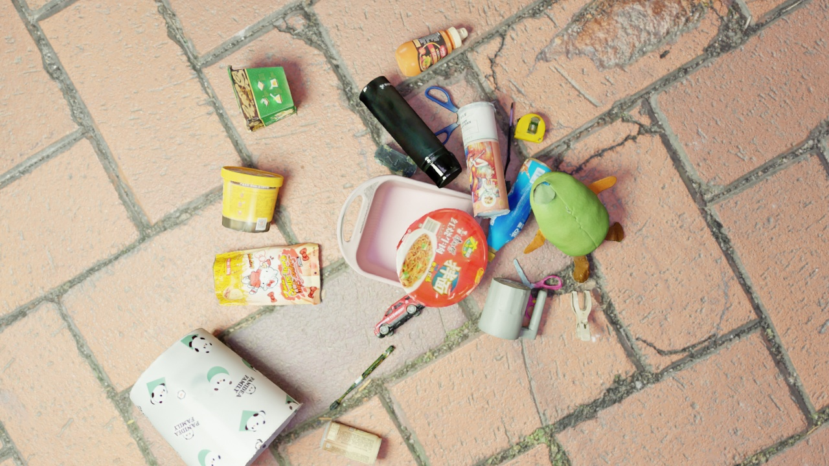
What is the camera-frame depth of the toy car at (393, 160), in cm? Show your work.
Edges: (377, 148), (414, 174)
Actual size parallel to the image plane ≈ 9.0 cm
Size in pixels = sqrt((414 - 377)^2 + (174 - 148)^2) = 45 px
Focal length ≈ 590 px
Distance from the camera = focal length * actual size / size in pixels = 590 * 9.0 / 45 = 118.0 cm
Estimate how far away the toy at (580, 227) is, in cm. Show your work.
Edges: (576, 179), (576, 281)
Actual size parallel to the image plane ≈ 19.9 cm
Size in pixels = 281 - 179 = 102 px
Distance from the camera = focal length * actual size / size in pixels = 590 * 19.9 / 102 = 115.1 cm
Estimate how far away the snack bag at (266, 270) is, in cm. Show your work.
Edges: (213, 276), (320, 273)
Actual size parallel to the image plane ≈ 21.7 cm
Size in pixels = sqrt((320 - 213)^2 + (276 - 273)^2) = 107 px
Distance from the camera = focal length * actual size / size in pixels = 590 * 21.7 / 107 = 119.7 cm
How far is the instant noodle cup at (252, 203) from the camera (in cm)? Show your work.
Edges: (251, 168), (251, 232)
Actual size parallel to the image plane ≈ 12.7 cm
Size in pixels = 232 - 168 = 64 px
Distance from the camera = focal length * actual size / size in pixels = 590 * 12.7 / 64 = 117.1 cm
